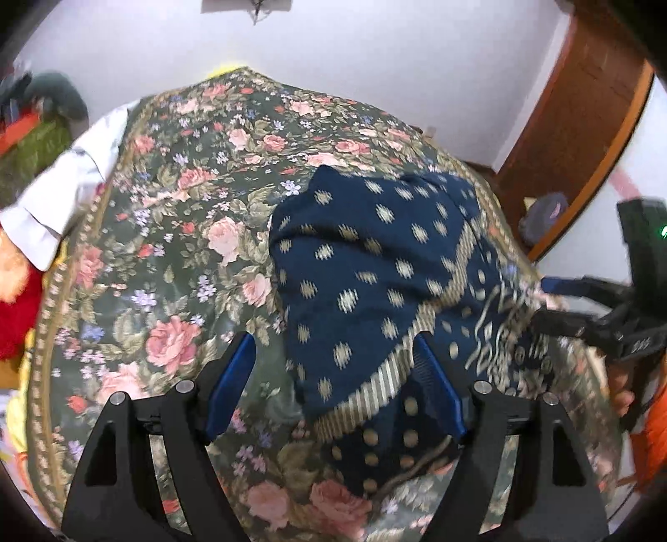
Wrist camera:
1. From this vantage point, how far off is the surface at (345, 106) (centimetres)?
Roughly 53.0 cm.
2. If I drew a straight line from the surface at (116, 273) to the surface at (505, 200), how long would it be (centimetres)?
Close to 231.3 cm.
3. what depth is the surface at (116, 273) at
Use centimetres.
About 21.4 cm from the camera.
